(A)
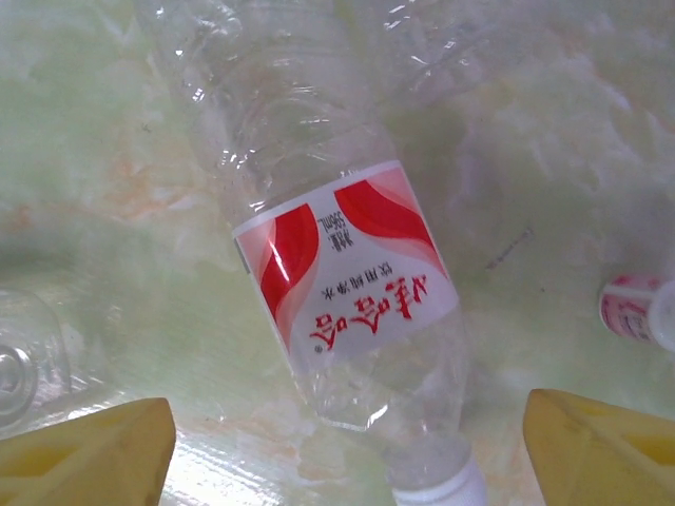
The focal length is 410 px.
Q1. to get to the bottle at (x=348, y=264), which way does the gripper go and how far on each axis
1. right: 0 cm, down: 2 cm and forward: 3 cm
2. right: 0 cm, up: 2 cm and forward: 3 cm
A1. 2

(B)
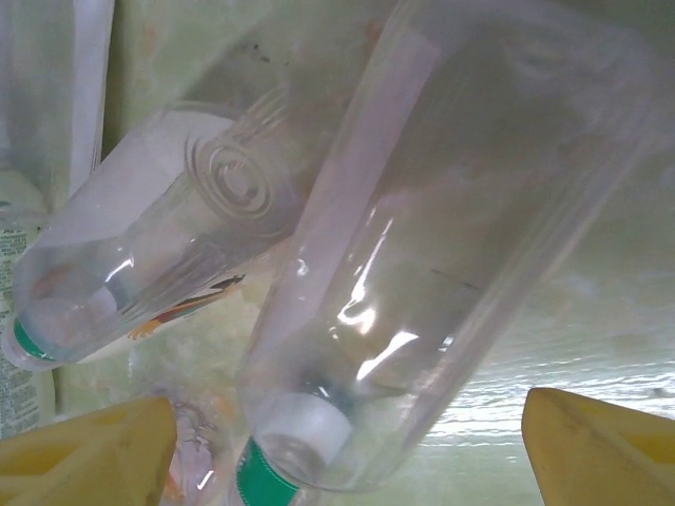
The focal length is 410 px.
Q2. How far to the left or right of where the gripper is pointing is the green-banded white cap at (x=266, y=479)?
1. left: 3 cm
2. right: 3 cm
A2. 1

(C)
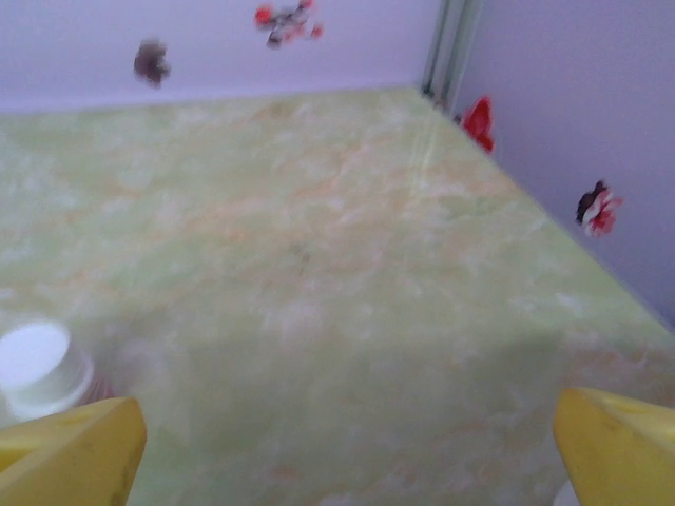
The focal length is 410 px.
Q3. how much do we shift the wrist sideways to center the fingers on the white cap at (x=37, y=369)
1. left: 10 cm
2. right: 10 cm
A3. 1

